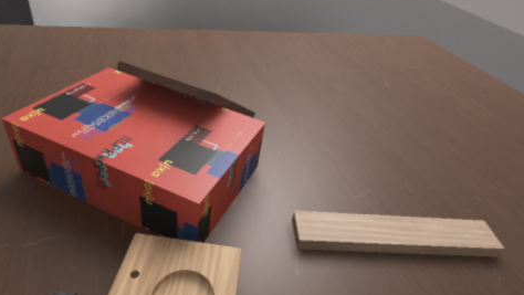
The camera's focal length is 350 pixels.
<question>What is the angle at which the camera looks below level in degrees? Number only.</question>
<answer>37</answer>
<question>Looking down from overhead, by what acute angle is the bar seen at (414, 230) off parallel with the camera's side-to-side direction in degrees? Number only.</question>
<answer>4</answer>
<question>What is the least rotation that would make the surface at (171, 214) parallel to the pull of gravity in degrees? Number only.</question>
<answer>0</answer>
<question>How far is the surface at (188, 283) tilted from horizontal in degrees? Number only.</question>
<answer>0</answer>
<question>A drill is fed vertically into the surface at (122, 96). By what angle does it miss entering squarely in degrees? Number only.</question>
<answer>0</answer>
